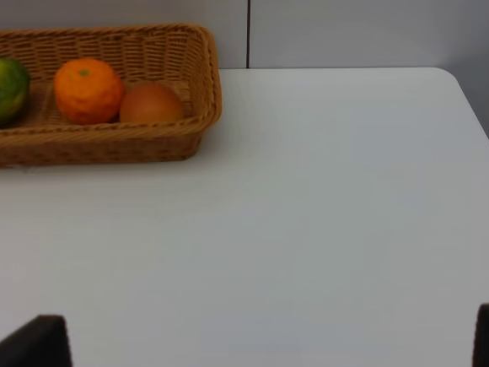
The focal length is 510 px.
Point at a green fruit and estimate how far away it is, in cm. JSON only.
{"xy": [7, 76], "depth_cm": 52.0}
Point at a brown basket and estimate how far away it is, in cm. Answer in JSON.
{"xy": [174, 55], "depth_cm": 61.4}
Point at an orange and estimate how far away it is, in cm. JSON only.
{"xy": [89, 89], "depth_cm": 52.3}
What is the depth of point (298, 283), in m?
0.437
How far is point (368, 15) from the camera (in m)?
0.611
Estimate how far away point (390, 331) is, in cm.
40.6
